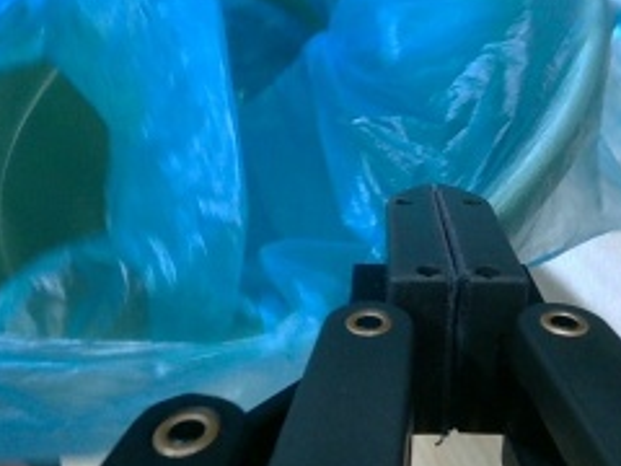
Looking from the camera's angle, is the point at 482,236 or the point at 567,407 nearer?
the point at 567,407

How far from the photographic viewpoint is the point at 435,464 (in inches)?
10.74

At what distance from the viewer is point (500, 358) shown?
7.8cm

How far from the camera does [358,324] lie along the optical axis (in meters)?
0.075

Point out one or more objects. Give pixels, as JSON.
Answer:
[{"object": "bag", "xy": [151, 94]}]

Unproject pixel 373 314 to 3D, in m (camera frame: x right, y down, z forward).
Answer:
(0.009, 0.011, 0.075)

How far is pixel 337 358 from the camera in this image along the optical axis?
0.066 meters

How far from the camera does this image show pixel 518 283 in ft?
0.247

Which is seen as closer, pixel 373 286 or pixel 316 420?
pixel 316 420

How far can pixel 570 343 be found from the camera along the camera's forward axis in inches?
2.57

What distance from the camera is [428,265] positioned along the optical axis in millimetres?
81

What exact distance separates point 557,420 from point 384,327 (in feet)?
0.076

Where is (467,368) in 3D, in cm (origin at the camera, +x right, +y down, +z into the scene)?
(2.3, 2.0, 8.0)

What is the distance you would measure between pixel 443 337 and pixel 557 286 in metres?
0.248

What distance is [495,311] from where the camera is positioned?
77 mm

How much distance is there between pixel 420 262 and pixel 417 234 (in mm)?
11

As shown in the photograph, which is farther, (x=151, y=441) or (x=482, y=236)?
(x=482, y=236)
